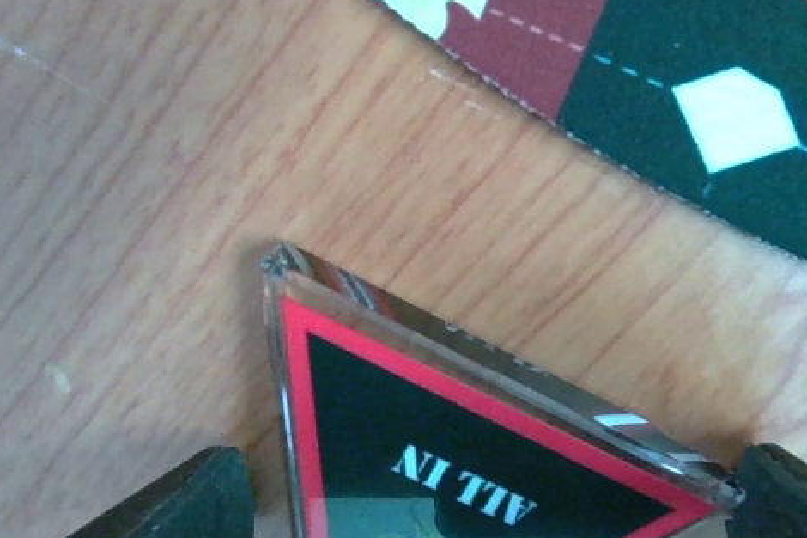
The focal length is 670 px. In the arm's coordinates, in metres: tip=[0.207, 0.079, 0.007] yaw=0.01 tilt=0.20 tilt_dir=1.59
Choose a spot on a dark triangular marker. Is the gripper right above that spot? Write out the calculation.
Dark triangular marker: pixel (462, 494)
Spot straight below the gripper: (488, 489)
Error right in the image ≈ -0.003 m
Error up in the image ≈ 0.004 m
Image right, in the arm's axes = (cos(yaw), sin(yaw)) = (cos(0.01), sin(0.01)) = (1.000, 0.010)
Image up, in the arm's axes = (-sin(yaw), cos(yaw)) = (-0.010, 1.000)
Move = error right * image right + error up * image up = -0.003 * (1.000, 0.010) + 0.004 * (-0.010, 1.000) = (-0.003, 0.004) m
New position = tip + move = (0.207, 0.079) + (-0.003, 0.004) = (0.204, 0.083) m
Distance to move = sqrt((-0.003)^2 + 0.004^2) = 0.005 m
Lined up (within 0.02 m)? 0.005 < 0.02, so yes
